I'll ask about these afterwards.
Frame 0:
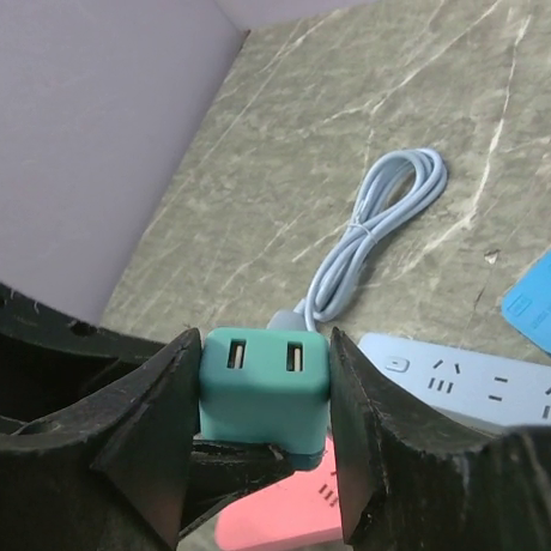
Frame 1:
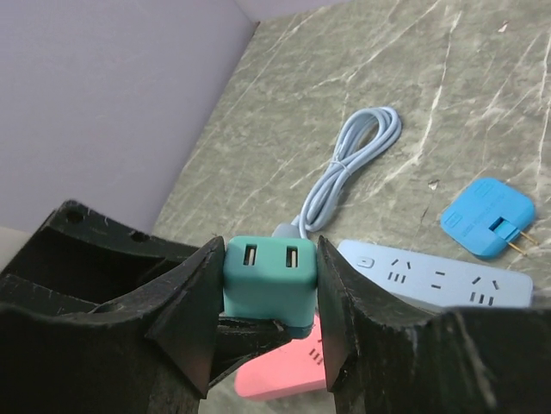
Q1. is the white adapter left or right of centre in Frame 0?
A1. right

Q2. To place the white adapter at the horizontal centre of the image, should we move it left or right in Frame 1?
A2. left

